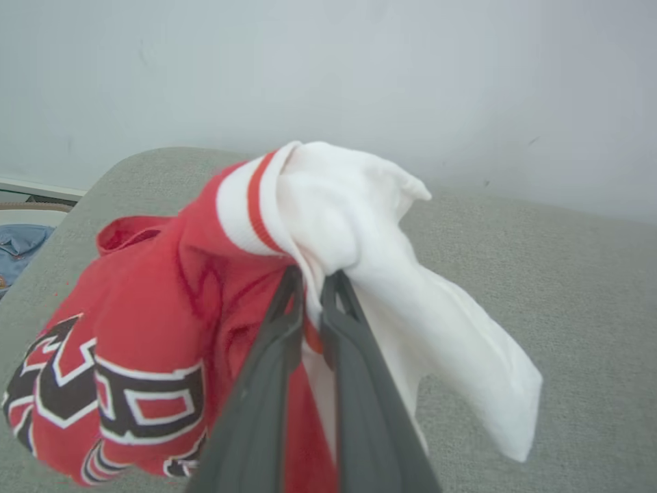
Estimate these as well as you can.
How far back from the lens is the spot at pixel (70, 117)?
The spot at pixel (70, 117) sits about 20.3 in away.
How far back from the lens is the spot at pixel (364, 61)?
The spot at pixel (364, 61) sits about 16.5 in away.
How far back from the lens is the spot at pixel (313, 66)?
The spot at pixel (313, 66) sits about 16.9 in away.
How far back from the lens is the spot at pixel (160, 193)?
The spot at pixel (160, 193) sits about 13.3 in away.
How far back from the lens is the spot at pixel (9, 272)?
The spot at pixel (9, 272) sits about 19.7 in away.
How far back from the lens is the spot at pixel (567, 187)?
The spot at pixel (567, 187) sits about 21.2 in away.
